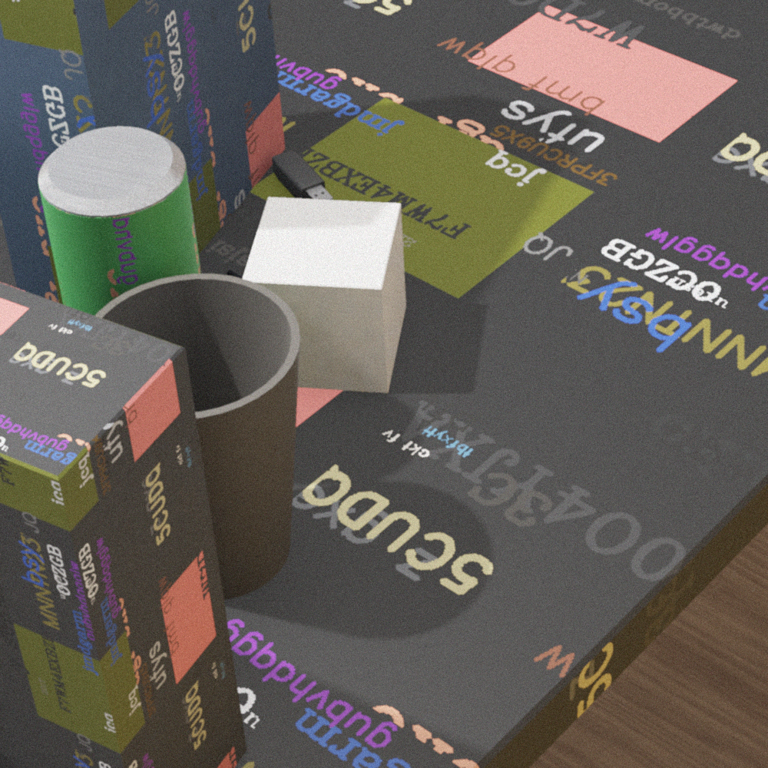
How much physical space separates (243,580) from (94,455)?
7.99 inches

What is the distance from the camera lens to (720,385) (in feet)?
2.556

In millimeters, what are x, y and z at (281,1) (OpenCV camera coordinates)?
(-55, -204, 1020)

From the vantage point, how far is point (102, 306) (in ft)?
2.283

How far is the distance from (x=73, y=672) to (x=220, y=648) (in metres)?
0.067

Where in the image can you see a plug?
(299, 177)

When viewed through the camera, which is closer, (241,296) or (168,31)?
(241,296)

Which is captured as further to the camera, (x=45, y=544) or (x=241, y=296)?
(x=241, y=296)

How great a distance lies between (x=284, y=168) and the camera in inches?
34.96

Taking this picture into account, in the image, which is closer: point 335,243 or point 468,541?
point 468,541

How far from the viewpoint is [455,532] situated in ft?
2.378

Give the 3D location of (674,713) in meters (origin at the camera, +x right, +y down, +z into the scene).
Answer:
(0.250, 0.284, 1.639)

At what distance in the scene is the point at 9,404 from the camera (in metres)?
0.515

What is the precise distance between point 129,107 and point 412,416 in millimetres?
169

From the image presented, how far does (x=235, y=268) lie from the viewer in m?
0.851

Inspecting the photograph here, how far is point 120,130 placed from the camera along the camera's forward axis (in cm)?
69.9

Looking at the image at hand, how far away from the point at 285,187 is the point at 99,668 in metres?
0.390

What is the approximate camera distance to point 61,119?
29.60 inches
